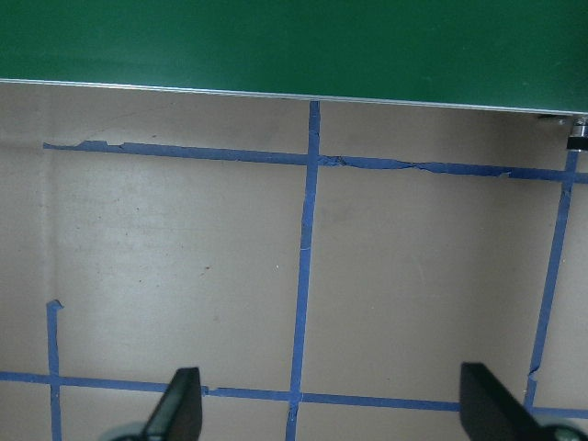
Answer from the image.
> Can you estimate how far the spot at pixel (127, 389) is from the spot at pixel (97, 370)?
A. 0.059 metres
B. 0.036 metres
B.
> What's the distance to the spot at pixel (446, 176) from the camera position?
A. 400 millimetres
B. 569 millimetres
A.
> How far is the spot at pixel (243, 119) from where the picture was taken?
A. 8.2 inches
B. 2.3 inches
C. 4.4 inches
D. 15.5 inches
D.
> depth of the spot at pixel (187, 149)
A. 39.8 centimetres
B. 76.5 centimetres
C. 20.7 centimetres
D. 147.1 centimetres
A.
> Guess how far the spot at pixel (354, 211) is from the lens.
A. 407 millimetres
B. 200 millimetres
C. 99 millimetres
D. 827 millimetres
A.
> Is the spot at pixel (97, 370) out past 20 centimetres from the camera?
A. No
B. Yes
B.
